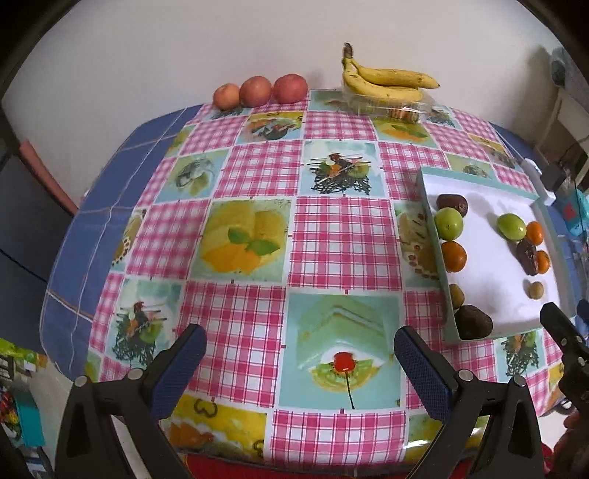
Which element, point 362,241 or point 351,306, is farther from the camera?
point 362,241

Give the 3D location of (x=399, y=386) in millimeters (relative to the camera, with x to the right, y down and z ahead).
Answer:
(97, 121, 176)

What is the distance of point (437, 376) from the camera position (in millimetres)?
64

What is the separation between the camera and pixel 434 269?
0.749 feet

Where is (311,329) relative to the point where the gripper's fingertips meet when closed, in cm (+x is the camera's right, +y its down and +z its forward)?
(1.3, 3.4, 8.3)

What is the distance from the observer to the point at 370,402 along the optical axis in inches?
6.74

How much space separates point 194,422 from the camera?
169 millimetres

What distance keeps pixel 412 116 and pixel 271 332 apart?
1.494ft

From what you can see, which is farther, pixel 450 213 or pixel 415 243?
pixel 415 243

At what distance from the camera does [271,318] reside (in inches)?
8.72

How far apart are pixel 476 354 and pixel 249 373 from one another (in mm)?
246

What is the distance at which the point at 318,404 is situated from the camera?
0.176 metres

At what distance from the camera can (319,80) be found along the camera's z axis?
433 mm

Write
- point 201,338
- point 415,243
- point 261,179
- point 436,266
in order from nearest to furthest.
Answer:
point 201,338 < point 436,266 < point 415,243 < point 261,179

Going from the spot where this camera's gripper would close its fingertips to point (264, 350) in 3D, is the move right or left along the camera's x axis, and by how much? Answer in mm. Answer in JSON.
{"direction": "left", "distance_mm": 32}

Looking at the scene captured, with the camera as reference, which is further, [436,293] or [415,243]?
[415,243]

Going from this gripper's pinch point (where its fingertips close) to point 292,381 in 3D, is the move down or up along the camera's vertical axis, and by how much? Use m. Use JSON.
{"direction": "down", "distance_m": 0.079}

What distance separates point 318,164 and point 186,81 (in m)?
0.502

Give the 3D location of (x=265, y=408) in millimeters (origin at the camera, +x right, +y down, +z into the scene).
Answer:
(-31, 139, 177)

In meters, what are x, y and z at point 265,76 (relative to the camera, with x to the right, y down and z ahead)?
(-0.084, -0.463, 0.429)

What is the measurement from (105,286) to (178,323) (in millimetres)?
173

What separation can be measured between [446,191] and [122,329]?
49.8cm

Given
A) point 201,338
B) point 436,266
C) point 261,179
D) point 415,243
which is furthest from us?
point 261,179

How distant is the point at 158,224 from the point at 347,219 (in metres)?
0.276

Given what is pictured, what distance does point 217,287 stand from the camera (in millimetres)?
244

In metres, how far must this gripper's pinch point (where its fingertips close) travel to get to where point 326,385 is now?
0.102

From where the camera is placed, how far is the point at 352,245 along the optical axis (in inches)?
9.92
